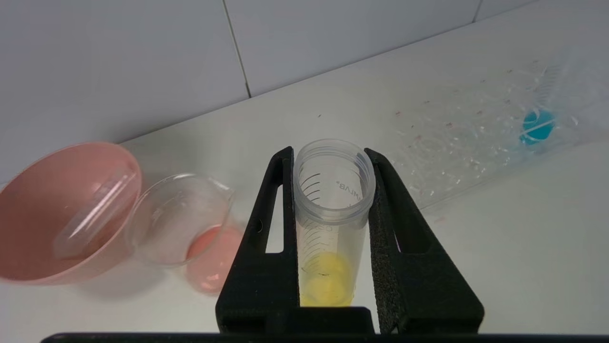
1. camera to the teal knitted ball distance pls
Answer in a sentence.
I can't tell, because I don't see any teal knitted ball.
